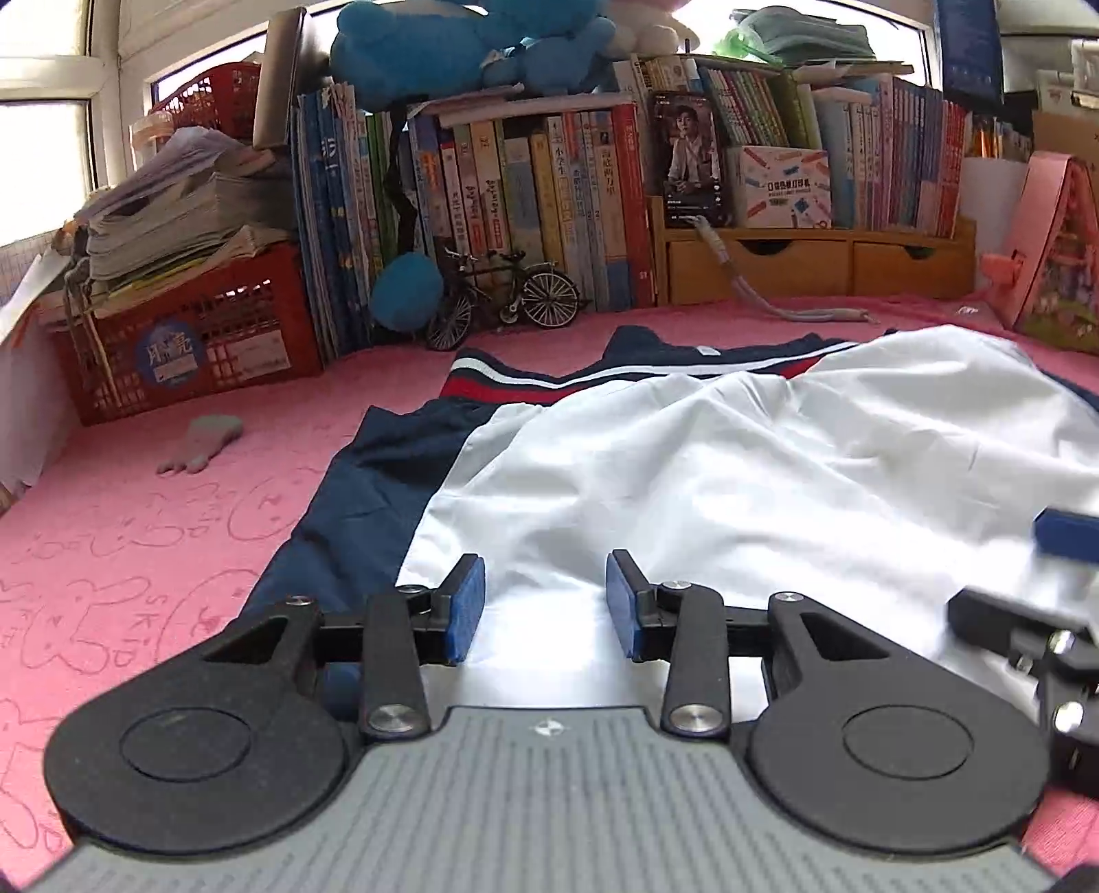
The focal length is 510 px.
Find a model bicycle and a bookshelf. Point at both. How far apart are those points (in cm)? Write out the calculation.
Model bicycle: at (543, 292), depth ~ 50.3 cm
Bookshelf: at (780, 262), depth ~ 49.4 cm
Offset in the image plane ~ 26.2 cm
Depth offset = 50.3 - 49.4 = 0.9 cm
Distance = sqrt(offset in the image plane**2 + depth offset**2) = sqrt(26.2**2 + 0.9**2) = 26.2 cm
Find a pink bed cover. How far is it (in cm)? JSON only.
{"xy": [123, 565], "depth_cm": 21.7}
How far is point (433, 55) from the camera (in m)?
0.387
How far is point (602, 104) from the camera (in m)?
0.431
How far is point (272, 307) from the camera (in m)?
0.441
